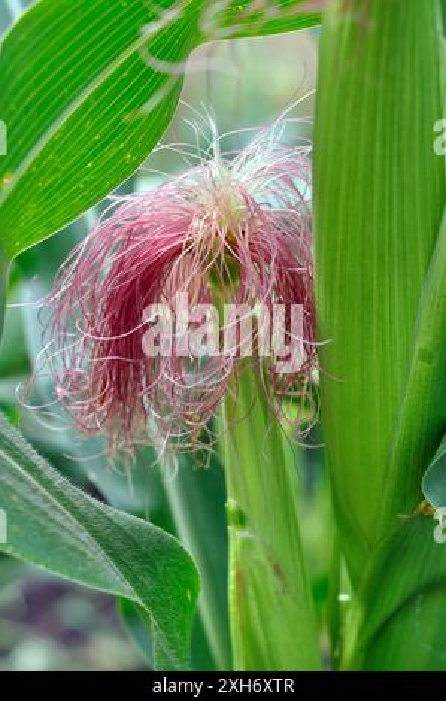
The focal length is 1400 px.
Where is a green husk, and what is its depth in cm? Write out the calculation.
Pixel: (264, 539)
Opposite edges: (246, 372), (276, 670)
Size in pixels = √((276 - 246)² + (670 - 372)²) = 300 px
True size ≈ 12.5 cm
Depth = focal length · true size / size in pixels = 1400 · 12.5 / 300 = 58.3 cm
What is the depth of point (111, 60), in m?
0.492
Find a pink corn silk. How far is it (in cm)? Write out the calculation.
Pixel: (169, 261)
Opposite edges: (76, 425), (300, 148)
Size in pixels = √((300 - 76)² + (425 - 148)²) = 356 px
True size ≈ 14.5 cm
Depth = focal length · true size / size in pixels = 1400 · 14.5 / 356 = 57.0 cm
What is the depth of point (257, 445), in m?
0.568
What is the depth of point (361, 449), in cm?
54.1
